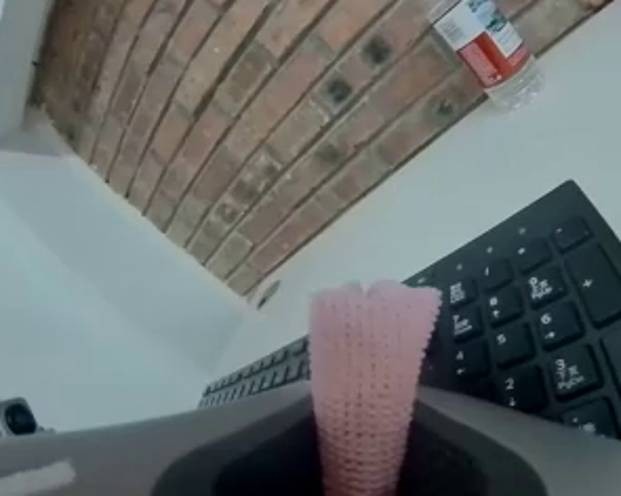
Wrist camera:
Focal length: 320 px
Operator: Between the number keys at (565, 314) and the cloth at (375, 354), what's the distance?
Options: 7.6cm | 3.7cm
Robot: 7.6cm
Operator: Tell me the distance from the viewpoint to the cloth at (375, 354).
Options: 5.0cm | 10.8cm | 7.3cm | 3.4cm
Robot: 7.3cm
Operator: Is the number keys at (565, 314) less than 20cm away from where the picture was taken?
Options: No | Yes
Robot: Yes
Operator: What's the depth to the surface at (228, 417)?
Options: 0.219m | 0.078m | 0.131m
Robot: 0.078m
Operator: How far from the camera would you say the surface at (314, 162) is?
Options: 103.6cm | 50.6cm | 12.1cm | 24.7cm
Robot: 50.6cm
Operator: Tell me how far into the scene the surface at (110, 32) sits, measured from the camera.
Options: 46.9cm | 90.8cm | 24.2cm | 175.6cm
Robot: 46.9cm
